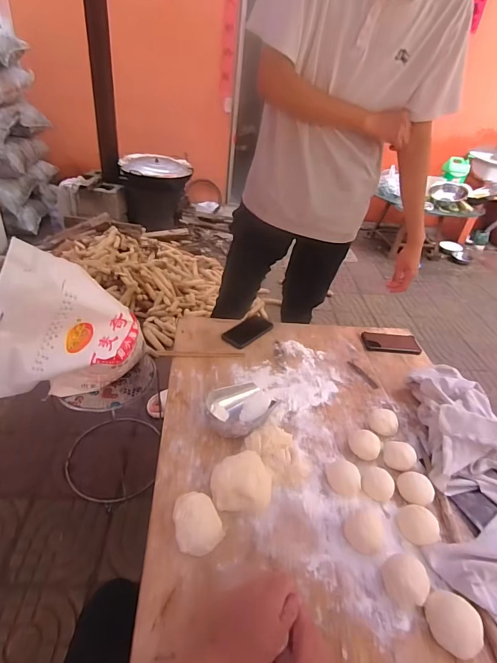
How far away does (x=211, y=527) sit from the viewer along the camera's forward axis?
1.974 ft

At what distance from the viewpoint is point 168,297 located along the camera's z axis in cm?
209.8

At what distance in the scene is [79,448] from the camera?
1.365 m

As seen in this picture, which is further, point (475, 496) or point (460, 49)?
point (460, 49)

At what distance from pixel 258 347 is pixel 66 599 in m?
0.864

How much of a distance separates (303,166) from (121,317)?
0.646 m

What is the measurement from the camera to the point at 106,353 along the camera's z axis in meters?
0.952

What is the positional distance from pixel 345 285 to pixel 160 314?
136.8cm

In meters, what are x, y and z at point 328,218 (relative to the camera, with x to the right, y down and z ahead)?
(0.233, -0.329, 1.084)

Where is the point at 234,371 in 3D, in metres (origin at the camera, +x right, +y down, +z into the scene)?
(-0.036, 0.103, 0.960)

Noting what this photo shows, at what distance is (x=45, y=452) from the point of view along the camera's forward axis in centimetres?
135.5

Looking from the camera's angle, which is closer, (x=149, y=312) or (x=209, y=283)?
(x=149, y=312)

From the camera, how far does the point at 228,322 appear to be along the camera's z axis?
3.672ft

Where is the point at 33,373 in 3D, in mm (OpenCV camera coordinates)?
(-530, 103, 917)

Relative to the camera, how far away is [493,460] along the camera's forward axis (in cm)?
76.4

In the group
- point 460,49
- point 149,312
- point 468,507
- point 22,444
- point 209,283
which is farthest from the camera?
point 209,283

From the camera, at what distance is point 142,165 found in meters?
2.637

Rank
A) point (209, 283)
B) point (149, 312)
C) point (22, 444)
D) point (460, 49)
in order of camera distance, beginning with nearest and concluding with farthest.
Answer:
point (460, 49)
point (22, 444)
point (149, 312)
point (209, 283)

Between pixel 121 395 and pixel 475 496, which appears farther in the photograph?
pixel 121 395

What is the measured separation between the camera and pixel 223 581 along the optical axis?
22.34 inches

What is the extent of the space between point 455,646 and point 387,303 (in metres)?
2.262

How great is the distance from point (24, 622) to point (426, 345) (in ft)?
6.899

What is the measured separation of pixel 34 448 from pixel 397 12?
168.2 cm
